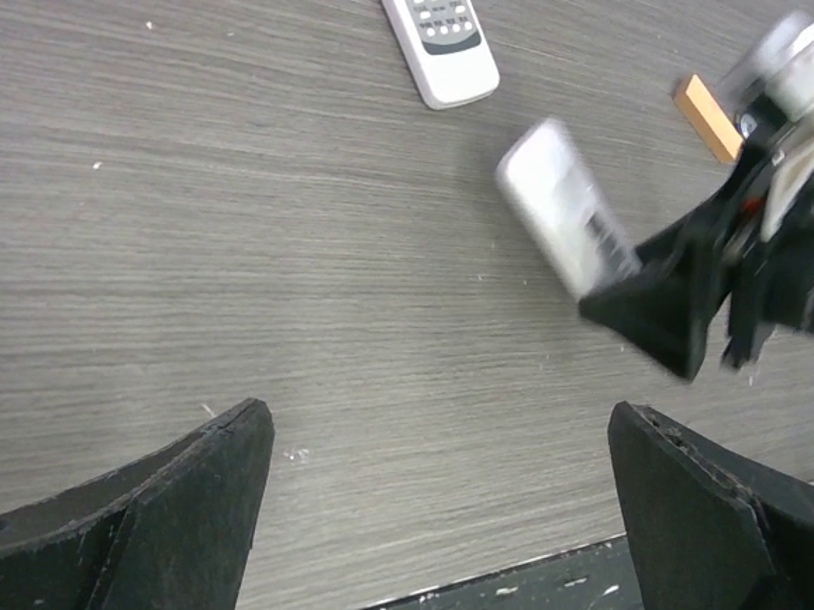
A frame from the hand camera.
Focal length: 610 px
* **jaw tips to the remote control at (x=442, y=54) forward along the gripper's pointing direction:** 267 mm
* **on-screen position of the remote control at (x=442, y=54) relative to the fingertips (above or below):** above
